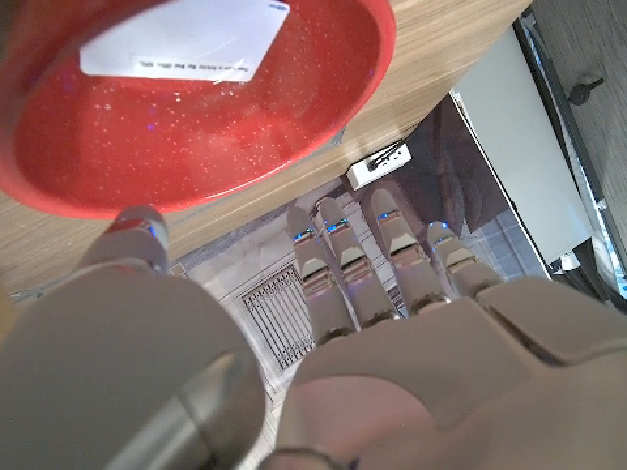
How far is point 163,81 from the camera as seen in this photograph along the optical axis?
175 millimetres

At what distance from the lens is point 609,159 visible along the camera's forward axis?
131.4cm

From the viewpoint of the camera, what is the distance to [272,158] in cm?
22.1

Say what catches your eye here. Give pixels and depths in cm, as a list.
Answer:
- red bowl (86, 131): 15.4 cm
- card (183, 51): 15.5 cm

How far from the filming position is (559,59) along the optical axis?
4.412ft

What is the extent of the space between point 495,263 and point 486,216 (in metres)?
0.119

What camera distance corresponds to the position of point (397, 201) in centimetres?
73.2

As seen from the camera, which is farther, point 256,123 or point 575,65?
point 575,65

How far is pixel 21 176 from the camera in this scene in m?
0.107

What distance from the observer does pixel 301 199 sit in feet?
2.373

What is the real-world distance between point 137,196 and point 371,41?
148 millimetres

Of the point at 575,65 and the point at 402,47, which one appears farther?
the point at 575,65

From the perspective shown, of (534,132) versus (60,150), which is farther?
(534,132)

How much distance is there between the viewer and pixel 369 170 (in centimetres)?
65.6

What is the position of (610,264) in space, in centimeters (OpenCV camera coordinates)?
(172.1, 15.5, 151.1)

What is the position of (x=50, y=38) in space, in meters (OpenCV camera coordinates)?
(-0.057, -0.039, 0.071)

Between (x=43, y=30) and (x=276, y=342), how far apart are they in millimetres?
682

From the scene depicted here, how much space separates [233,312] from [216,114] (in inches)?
22.15
